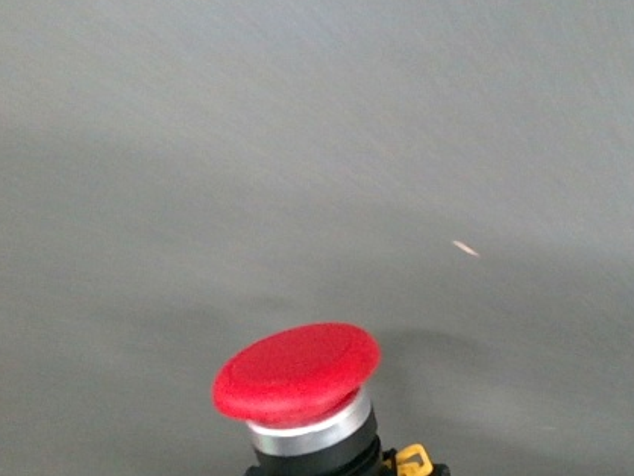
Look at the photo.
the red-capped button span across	1.6 inches
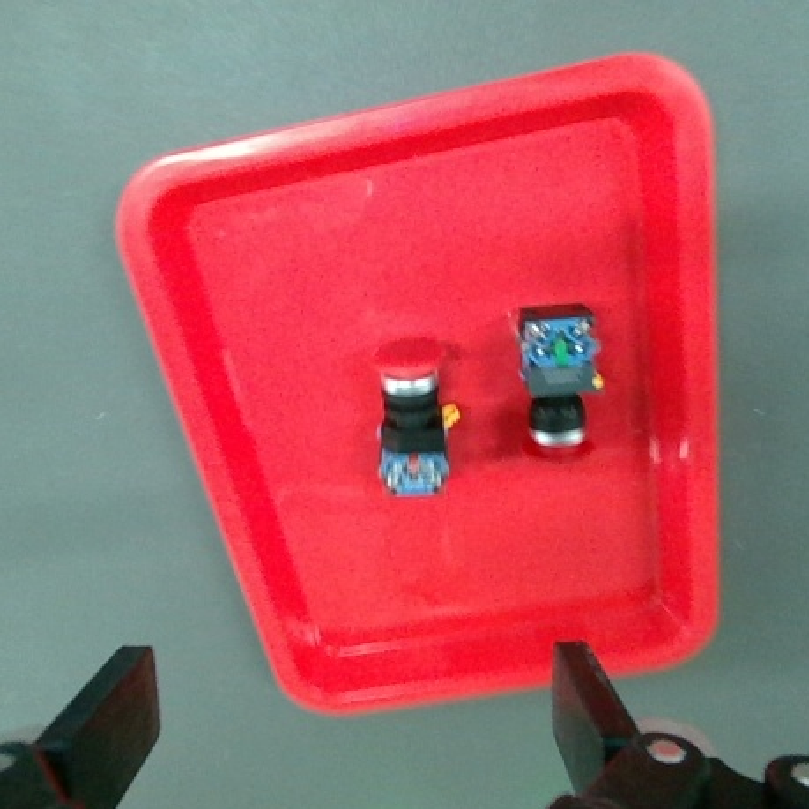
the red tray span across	10.4 inches
